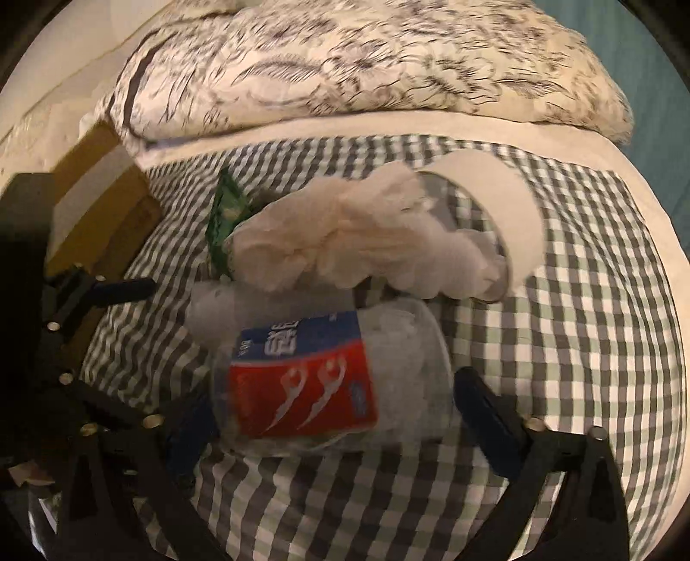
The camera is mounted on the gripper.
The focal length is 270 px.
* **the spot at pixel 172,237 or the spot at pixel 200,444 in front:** the spot at pixel 200,444
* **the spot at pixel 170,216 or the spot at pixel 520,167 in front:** the spot at pixel 520,167
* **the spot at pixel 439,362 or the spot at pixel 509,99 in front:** the spot at pixel 439,362
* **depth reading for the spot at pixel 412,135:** 0.229 m
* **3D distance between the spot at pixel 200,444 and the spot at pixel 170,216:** 0.277 m
